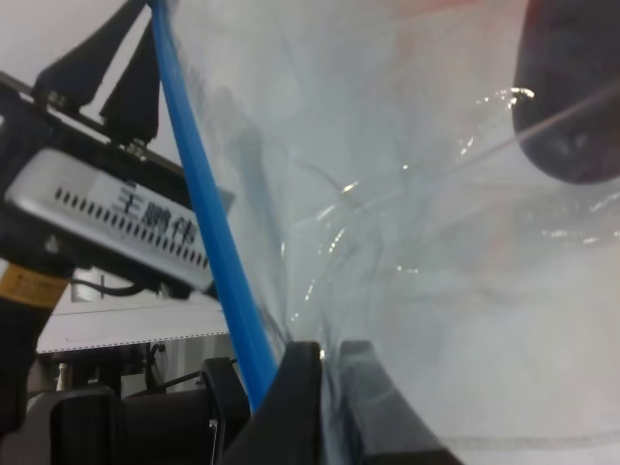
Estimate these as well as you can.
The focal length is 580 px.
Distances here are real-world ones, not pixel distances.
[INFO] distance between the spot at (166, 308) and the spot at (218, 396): 89.4 centimeters.
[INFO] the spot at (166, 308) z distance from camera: 145.9 centimeters.
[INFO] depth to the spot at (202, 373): 64.8 centimeters.
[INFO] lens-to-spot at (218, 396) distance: 60.4 centimeters.
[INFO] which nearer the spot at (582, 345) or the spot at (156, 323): The spot at (582, 345).
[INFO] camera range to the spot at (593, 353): 23.4 centimeters.
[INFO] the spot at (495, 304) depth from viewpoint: 25.7 centimeters.
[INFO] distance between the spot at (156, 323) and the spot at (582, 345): 133.1 centimeters.
